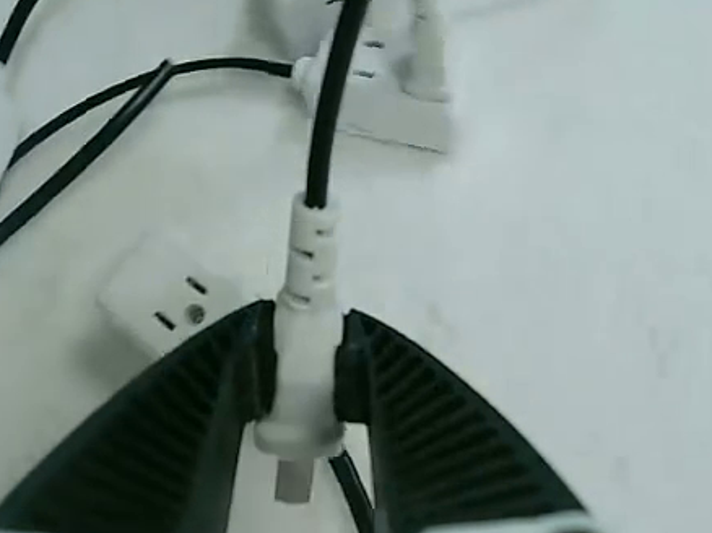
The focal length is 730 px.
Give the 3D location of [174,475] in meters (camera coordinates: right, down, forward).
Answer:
(-0.022, 0.026, 0.092)

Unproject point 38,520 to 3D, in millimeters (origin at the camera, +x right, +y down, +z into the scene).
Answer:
(-35, 28, 82)

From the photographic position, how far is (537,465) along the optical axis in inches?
3.69

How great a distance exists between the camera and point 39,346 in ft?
0.660

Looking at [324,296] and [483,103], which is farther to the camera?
[483,103]

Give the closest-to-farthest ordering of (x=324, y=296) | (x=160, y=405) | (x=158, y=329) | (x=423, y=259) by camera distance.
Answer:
(x=160, y=405)
(x=324, y=296)
(x=158, y=329)
(x=423, y=259)

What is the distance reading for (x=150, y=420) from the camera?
0.102 metres

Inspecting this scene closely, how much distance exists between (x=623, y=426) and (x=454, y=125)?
0.090 metres

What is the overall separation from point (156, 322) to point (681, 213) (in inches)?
5.65

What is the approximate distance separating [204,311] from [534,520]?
0.112 metres

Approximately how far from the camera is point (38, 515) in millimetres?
82

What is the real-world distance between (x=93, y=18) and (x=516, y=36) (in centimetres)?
14.7

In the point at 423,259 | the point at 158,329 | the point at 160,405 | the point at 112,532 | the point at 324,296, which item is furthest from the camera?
the point at 423,259

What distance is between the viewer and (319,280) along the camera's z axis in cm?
12.9

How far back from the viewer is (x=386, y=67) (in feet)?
0.685

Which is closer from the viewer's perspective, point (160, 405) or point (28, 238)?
point (160, 405)

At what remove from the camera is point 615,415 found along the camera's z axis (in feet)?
0.603

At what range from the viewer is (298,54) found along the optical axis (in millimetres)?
234

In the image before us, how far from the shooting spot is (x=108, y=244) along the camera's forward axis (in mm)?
214

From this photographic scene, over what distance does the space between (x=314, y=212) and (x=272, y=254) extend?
3.43 inches

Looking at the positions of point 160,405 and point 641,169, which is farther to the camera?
point 641,169

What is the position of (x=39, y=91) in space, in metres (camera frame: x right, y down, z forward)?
(-0.106, -0.059, 0.242)

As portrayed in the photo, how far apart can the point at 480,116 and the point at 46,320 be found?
14.0 cm
